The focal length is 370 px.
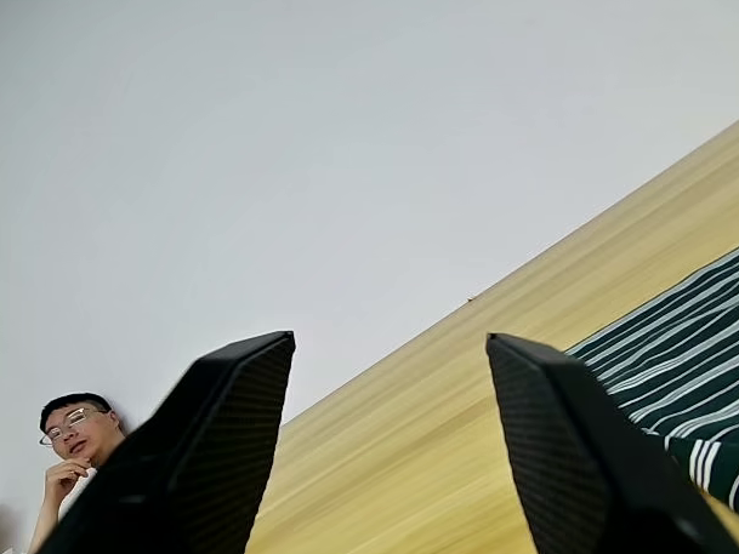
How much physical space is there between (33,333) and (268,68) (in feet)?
2.879

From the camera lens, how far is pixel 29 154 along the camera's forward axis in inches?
34.21

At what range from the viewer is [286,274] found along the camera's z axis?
2.712ft

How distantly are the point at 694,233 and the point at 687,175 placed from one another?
24.8cm

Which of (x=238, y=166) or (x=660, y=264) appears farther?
(x=238, y=166)

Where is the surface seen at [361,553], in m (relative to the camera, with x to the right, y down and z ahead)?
(-0.007, 0.220, 0.276)

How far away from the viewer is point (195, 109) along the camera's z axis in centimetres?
80.8

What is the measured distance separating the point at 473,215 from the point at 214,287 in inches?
23.65

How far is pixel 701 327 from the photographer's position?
28.1 centimetres

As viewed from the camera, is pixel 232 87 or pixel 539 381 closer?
pixel 539 381

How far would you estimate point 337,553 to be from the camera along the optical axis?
294 millimetres

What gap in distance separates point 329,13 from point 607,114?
21.71 inches

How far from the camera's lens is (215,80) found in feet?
2.607

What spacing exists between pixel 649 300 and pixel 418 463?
284 mm

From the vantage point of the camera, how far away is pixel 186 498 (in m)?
0.052

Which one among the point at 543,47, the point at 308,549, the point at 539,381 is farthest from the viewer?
the point at 543,47

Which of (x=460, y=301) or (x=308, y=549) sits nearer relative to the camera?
(x=308, y=549)

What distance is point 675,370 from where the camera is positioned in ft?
0.845

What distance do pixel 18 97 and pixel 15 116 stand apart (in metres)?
0.044

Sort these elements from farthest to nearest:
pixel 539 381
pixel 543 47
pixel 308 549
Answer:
pixel 543 47 > pixel 308 549 > pixel 539 381

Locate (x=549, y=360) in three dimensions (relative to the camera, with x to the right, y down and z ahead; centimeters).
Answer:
(3.4, 1.6, 6.9)

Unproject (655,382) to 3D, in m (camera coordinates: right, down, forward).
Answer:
(0.208, 0.077, 0.258)

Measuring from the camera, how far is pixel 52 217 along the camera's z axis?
2.897ft
